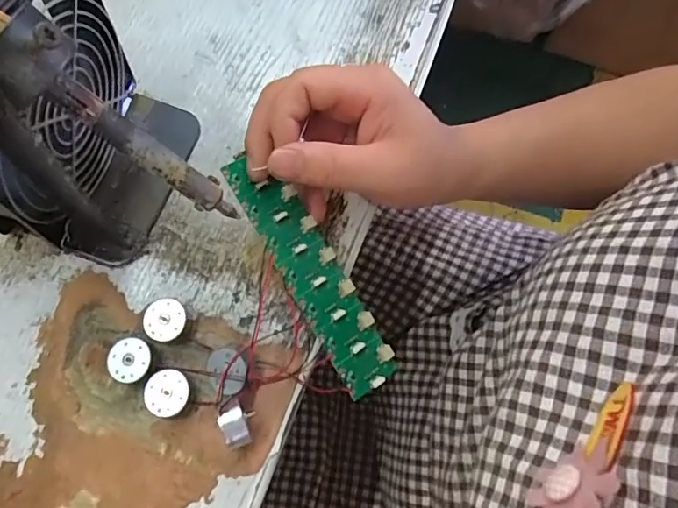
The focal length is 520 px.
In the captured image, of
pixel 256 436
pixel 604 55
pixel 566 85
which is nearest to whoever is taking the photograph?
pixel 256 436

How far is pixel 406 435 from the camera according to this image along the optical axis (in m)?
0.410

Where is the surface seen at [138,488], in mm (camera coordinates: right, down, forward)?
(-102, 117, 265)

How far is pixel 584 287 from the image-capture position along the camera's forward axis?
0.851ft

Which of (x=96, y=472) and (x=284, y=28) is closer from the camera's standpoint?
(x=96, y=472)

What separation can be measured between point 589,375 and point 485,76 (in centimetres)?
115.2

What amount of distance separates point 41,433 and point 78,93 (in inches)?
7.30

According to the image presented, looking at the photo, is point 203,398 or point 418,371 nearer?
point 203,398

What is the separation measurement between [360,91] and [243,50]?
139mm

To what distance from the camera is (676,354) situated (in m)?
0.223

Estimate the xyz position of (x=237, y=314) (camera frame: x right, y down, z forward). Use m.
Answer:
(-0.058, 0.034, 0.295)

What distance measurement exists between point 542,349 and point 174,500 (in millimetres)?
193

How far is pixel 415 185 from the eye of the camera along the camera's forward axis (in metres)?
0.259

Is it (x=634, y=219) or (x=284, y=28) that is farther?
(x=284, y=28)

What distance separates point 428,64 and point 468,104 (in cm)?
103.8

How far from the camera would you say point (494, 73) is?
4.163 feet

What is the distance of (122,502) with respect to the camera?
10.36 inches

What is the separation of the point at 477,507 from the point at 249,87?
268mm

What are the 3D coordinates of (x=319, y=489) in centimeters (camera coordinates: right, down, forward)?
(-1.8, 19.5, 45.9)

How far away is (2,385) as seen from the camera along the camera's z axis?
27.0 cm

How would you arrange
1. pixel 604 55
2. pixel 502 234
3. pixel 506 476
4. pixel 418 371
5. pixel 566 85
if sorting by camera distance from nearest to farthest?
1. pixel 506 476
2. pixel 418 371
3. pixel 502 234
4. pixel 604 55
5. pixel 566 85

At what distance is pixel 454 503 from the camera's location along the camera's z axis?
0.316m

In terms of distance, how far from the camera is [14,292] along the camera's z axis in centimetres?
28.4
